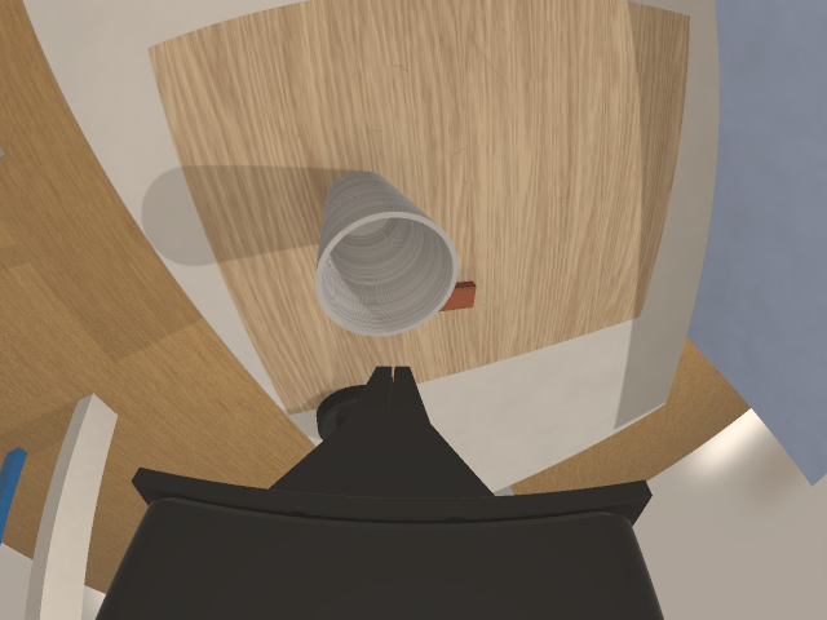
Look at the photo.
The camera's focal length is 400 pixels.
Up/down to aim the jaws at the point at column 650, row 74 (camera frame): up
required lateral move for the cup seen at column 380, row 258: left
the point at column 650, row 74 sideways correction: right 0.208 meters
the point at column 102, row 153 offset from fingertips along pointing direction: 0.114 meters
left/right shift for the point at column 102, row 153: left 0.208 meters
